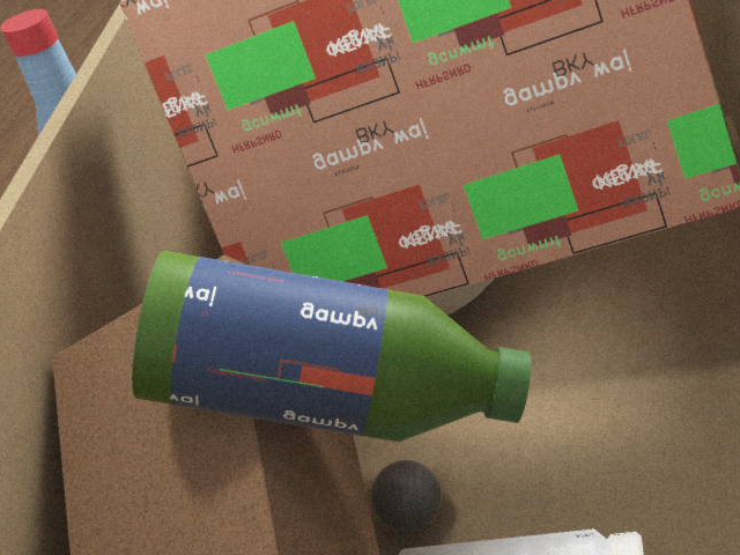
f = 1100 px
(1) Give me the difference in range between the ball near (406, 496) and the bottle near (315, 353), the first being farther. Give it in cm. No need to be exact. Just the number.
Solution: 15
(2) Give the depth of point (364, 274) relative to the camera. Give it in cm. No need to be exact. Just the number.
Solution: 61
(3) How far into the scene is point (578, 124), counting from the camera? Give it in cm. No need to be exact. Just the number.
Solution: 55
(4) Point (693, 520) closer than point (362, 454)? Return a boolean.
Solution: True
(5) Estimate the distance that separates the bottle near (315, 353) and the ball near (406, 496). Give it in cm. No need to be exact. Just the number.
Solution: 17
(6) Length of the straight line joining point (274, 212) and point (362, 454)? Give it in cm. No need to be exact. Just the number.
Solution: 15
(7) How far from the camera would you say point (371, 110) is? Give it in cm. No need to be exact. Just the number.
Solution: 58
